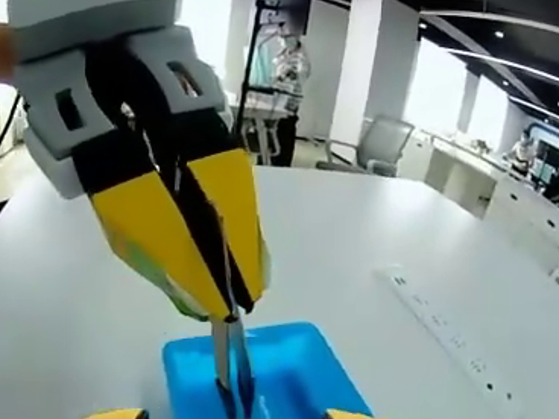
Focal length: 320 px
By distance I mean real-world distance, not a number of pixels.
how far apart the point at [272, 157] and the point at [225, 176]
They're about 255.5 cm apart.
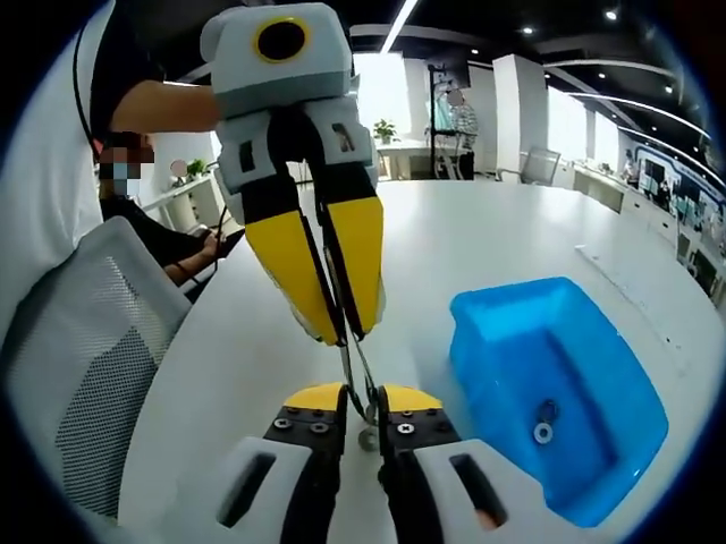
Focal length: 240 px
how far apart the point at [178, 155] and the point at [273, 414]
They're about 442.0 cm apart.
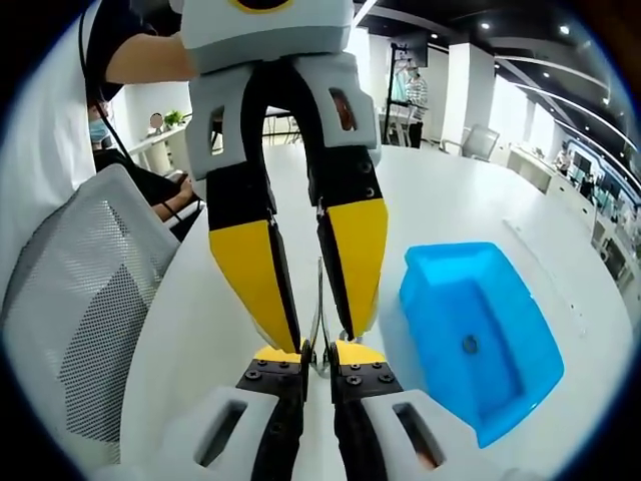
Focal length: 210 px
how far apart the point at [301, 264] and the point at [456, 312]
They're about 17.1 cm apart.
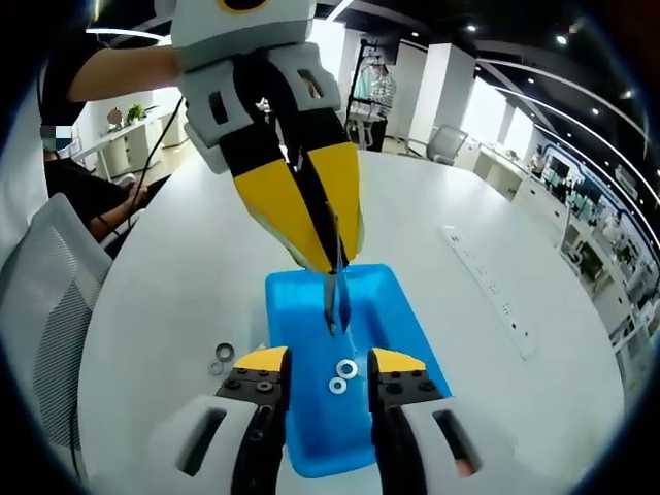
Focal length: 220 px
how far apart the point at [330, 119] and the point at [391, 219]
They're about 31.8 cm apart.
